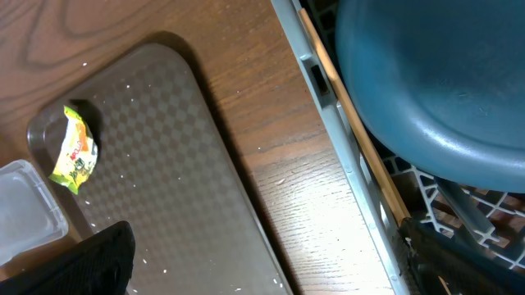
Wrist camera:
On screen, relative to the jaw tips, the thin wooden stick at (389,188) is higher.
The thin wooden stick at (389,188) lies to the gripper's right.
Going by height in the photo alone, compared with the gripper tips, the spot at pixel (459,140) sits higher.
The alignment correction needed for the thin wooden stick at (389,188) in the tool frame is 9.3 cm right and 3.6 cm down.
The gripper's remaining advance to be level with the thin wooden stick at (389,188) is 9.0 cm.
